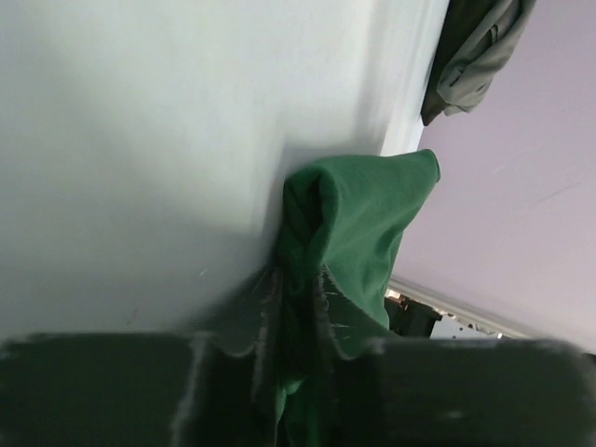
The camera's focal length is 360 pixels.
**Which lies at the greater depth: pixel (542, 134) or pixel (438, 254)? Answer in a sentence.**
When pixel (542, 134) and pixel (438, 254) are compared by camera distance, the farther is pixel (438, 254).

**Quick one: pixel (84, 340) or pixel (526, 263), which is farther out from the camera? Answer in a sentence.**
Given pixel (526, 263) and pixel (84, 340), the farther one from the lens is pixel (526, 263).

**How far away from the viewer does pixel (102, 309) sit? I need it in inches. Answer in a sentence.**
Seen from the camera, pixel (102, 309) lies at a depth of 2.7 inches.

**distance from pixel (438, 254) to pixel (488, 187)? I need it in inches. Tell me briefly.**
Straight-line distance, pixel (438, 254) to pixel (488, 187): 9.4 inches.

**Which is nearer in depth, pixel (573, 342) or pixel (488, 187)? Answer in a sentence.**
Between pixel (573, 342) and pixel (488, 187), the one that comes first in depth is pixel (488, 187).

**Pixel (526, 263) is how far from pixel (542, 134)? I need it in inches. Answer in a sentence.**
The estimated distance from pixel (526, 263) to pixel (542, 134) is 12.9 inches.

